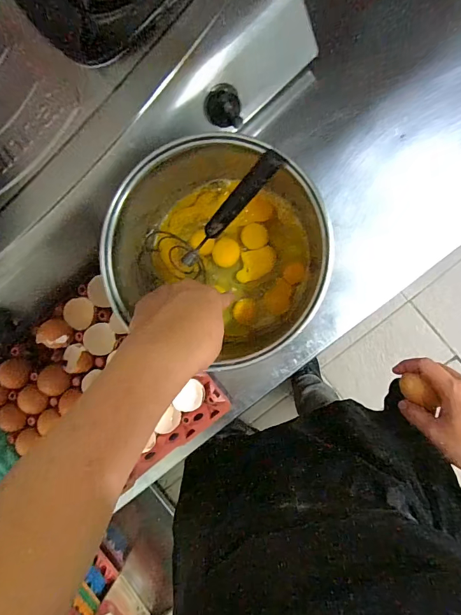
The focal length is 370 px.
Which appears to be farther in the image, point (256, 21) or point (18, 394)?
point (18, 394)

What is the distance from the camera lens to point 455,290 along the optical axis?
1260mm

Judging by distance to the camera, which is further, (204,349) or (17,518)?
(204,349)

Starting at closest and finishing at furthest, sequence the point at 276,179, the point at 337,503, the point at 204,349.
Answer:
the point at 204,349 → the point at 337,503 → the point at 276,179

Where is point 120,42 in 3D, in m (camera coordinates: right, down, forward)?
(-0.125, -0.302, 0.424)

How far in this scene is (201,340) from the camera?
1.083 feet

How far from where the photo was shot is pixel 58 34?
0.43m

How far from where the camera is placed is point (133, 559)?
54.35 inches

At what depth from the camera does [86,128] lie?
440 millimetres

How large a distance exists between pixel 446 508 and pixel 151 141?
551 millimetres

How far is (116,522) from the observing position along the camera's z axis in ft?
4.62

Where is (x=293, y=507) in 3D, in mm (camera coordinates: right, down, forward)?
(75, 235, 437)

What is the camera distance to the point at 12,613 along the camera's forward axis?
0.779 ft

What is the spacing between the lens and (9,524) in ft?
0.84

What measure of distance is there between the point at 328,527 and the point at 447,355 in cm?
106.6

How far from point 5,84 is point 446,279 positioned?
51.07 inches

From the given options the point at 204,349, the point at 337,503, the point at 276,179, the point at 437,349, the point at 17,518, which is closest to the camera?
the point at 17,518

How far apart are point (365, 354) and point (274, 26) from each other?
3.532 feet

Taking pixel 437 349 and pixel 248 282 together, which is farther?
pixel 437 349

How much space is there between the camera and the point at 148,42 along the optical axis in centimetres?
42.2

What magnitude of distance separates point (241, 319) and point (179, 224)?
0.517ft

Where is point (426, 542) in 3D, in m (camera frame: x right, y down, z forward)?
(0.190, 0.229, 0.361)

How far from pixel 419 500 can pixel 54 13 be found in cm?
69.3
